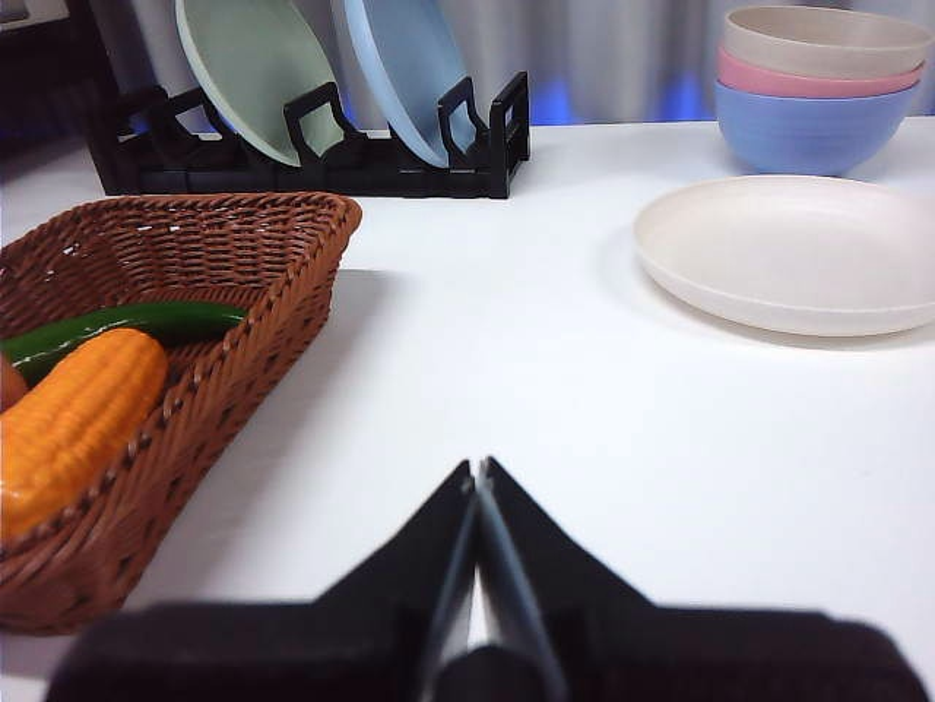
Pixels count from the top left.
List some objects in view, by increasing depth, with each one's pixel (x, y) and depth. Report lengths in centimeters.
- yellow corn cob: [59, 439], 23.6 cm
- green cucumber: [34, 351], 32.0 cm
- brown wicker basket: [276, 256], 42.2 cm
- white plate: [807, 255], 42.9 cm
- blue bowl: [823, 136], 49.7 cm
- pink bowl: [735, 73], 51.2 cm
- beige bowl: [798, 40], 55.8 cm
- light blue plate: [406, 51], 59.1 cm
- white plate: [250, 59], 61.3 cm
- black dish rack: [138, 145], 67.1 cm
- gray curtain: [585, 60], 74.0 cm

